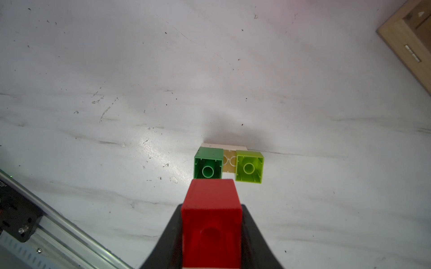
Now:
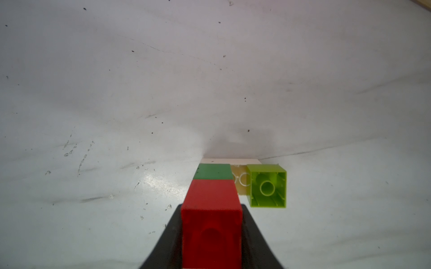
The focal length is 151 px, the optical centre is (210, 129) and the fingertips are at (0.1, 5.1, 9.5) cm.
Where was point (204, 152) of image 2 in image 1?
[204, 132]
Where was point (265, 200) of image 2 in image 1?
[246, 177]
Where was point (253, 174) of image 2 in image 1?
[239, 157]
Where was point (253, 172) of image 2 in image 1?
[239, 155]
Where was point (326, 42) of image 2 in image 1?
[321, 73]
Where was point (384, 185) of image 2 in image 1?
[332, 193]
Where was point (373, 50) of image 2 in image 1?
[355, 90]
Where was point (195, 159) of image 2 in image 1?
[195, 135]
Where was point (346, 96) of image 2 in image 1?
[324, 120]
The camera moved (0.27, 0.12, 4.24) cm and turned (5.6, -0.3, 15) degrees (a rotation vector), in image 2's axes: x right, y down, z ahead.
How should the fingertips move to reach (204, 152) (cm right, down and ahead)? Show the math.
In image 1: (204, 132)
Lens distortion: small
With the camera's turn undone = (204, 132) rotated by (-5.6, 0.3, -15) degrees = (208, 148)
Parallax in x = 208 - 204 = 4 px, too small to triangulate
Depth ≈ 17.7 cm
Right of the camera = (x - centre x) · depth / focal length = (204 - 210) · 17.7 / 151 = -0.7 cm
Down from the camera = (y - centre y) · depth / focal length = (152 - 129) · 17.7 / 151 = 2.7 cm
Offset = (right, down, depth) - fingertips = (-0.7, 2.7, 17.7) - (0.1, 5.1, 9.5) = (-0.8, -2.4, 8.2) cm
Is that point where the fingertips would close? no
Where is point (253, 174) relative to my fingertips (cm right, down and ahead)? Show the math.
In image 1: (239, 157)
Lens distortion: small, but non-square pixels can throw off triangulation
Depth ≈ 13.7 cm
Right of the camera ≈ 3.9 cm
Down from the camera ≈ 3.8 cm
Offset = (right, down, depth) - fingertips = (3.9, 3.8, 13.7) - (0.1, 5.1, 9.5) = (3.8, -1.3, 4.2) cm
Is that point where the fingertips would close? no
